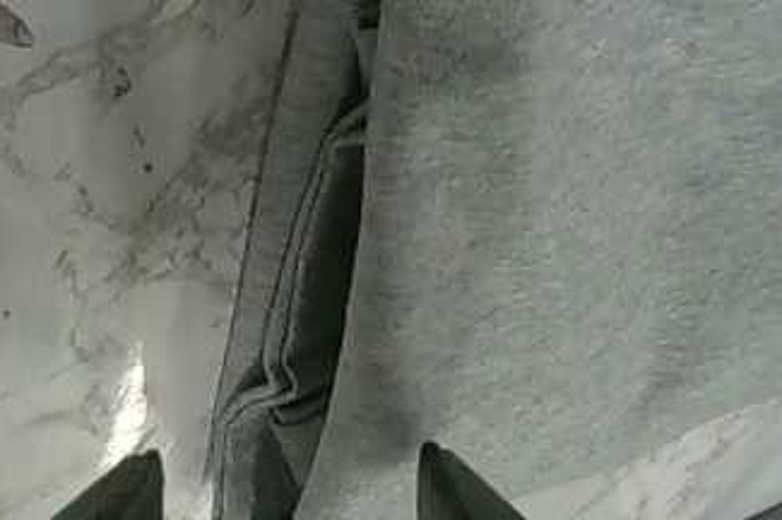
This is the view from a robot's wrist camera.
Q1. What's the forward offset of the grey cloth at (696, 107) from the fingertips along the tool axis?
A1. 1.8in

